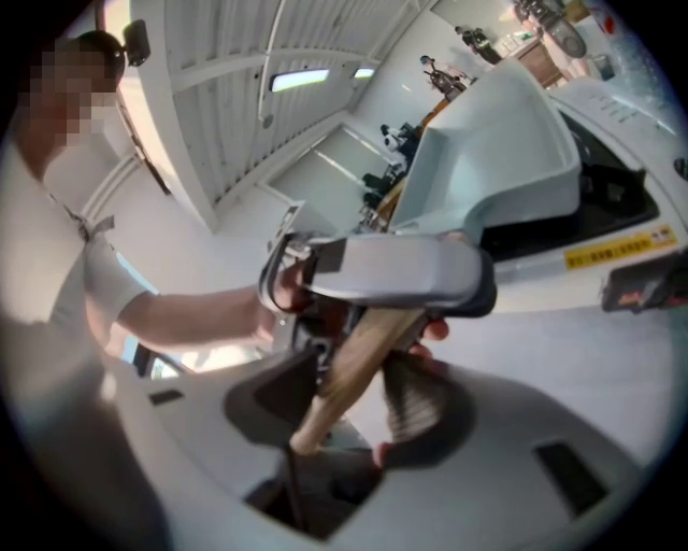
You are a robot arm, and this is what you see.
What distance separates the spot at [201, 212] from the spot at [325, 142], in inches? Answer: Roughly 147.8 in.
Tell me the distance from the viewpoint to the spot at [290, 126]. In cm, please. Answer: Maybe 252.8 cm.
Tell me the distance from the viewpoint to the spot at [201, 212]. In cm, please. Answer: Around 155.0 cm.
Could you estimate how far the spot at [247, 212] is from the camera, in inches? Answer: Estimated at 93.8 in.
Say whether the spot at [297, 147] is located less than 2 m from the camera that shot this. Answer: Nope.
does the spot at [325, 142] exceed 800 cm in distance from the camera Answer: Nope.
